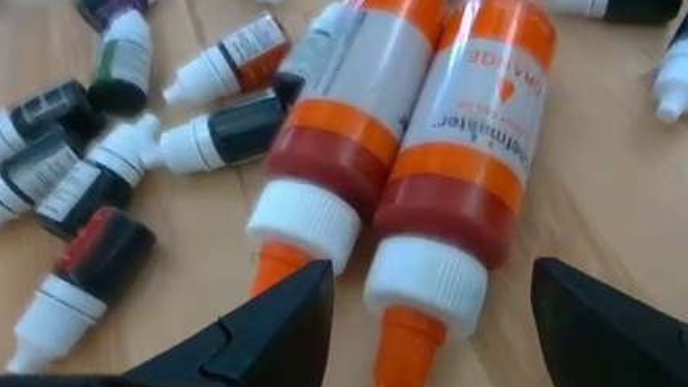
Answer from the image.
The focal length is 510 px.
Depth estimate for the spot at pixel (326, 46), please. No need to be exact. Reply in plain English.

In this image, the depth of the spot at pixel (326, 46) is roughly 152 millimetres.

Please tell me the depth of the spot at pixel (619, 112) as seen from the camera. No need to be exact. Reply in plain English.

The estimated depth of the spot at pixel (619, 112) from the camera is 155 millimetres.

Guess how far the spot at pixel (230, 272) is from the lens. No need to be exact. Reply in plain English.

The spot at pixel (230, 272) lies at roughly 154 millimetres from the camera.

